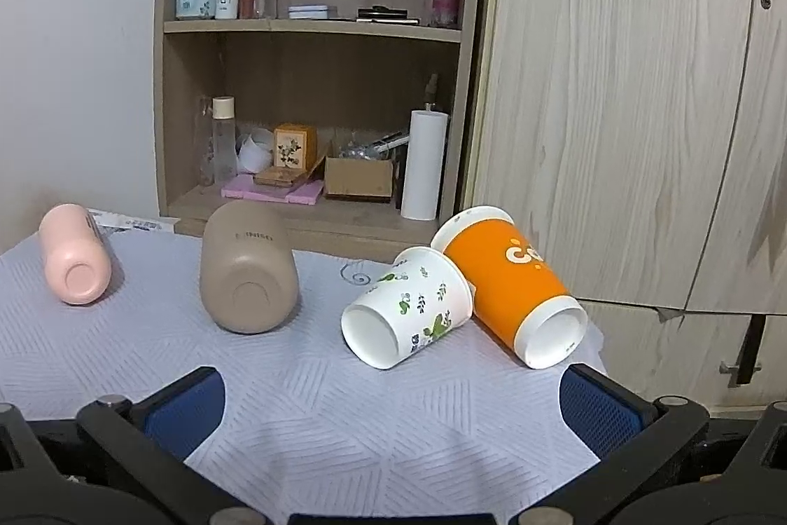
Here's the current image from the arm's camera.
> Which way, left or right in the camera's view, would the orange paper cup located at (509,286) move if kicked on the side turned away from the taupe cup located at (250,268)?
A: right
B: left
B
> If a robot that mixes up left and right were told to grab the one on the left in this view, which of the taupe cup located at (250,268) or the pink cup located at (75,265) would it grab?
A: the pink cup
B: the taupe cup
B
